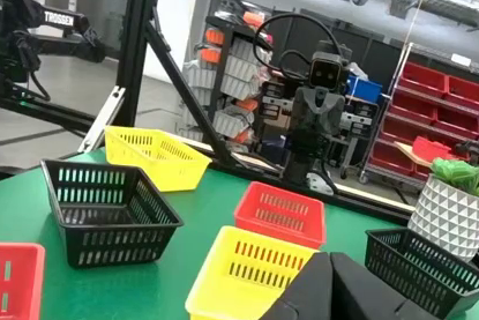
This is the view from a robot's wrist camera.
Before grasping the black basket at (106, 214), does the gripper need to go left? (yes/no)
Yes
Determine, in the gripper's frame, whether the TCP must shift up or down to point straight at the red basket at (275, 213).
Down
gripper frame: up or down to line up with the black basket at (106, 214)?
Down
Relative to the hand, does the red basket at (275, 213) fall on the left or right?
Left
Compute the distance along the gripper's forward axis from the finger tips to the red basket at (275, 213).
42.0 cm
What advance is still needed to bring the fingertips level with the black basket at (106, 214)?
31.4 cm
